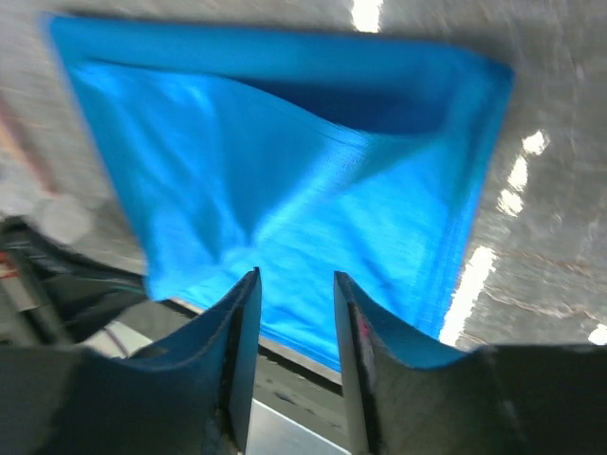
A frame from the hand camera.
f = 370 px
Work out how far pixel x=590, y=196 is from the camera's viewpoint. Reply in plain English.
14.0 cm from the camera.
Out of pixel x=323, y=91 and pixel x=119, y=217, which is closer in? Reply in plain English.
Pixel x=323, y=91, it seems.
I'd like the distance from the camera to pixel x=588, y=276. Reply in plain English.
16.0 cm.
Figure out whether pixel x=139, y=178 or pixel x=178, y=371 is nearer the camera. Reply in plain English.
Pixel x=178, y=371 is closer to the camera.
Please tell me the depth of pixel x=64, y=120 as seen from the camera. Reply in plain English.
Somewhere near 28.5 cm.
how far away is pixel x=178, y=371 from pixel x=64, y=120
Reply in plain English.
It comes to 30.5 cm.
